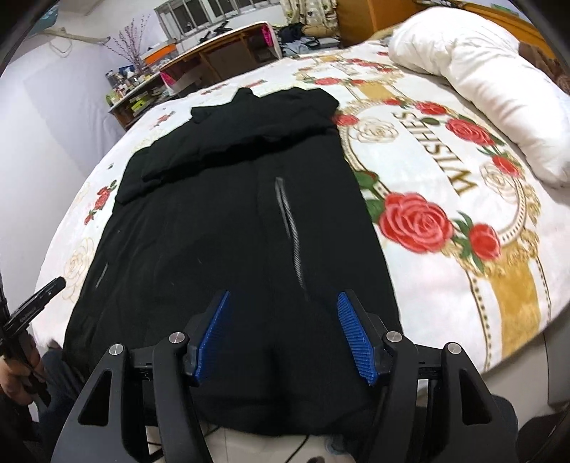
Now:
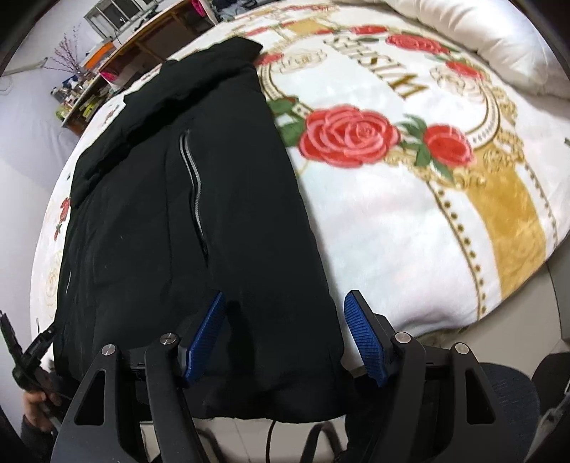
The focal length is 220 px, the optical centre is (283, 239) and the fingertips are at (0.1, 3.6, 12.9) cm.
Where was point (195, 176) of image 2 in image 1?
[292, 231]
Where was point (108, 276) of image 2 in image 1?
[173, 293]
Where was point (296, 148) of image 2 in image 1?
[377, 226]
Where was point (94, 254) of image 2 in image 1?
[156, 266]
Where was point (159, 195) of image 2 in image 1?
[252, 236]
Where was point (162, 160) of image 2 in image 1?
[253, 200]
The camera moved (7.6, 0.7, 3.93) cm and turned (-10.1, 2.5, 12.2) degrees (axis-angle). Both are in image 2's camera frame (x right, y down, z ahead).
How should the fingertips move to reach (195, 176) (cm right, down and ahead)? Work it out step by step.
Match in image 1: (292, 231)
Lens distortion: too large to triangulate
Estimated depth: about 18.2 cm
Right of the camera: about -7.9 cm
Down from the camera: about -5.7 cm
Offset = (right, down, depth) - fingertips = (-7.9, -5.7, 18.2) - (0.1, 3.6, 12.9) = (-8.0, -9.3, 5.3) cm
Is that point where the fingertips would close? no
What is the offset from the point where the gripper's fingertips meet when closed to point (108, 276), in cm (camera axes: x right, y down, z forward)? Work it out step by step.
Match in image 1: (173, 293)
Lens distortion: too large to triangulate
Estimated depth: about 18.4 cm
Right of the camera: about -19.4 cm
Down from the camera: about 4.1 cm
Offset = (right, down, depth) - fingertips = (-19.4, 4.1, 18.4) - (0.1, 3.6, 12.9) = (-19.5, 0.5, 5.5) cm
Is that point where the fingertips would close? no
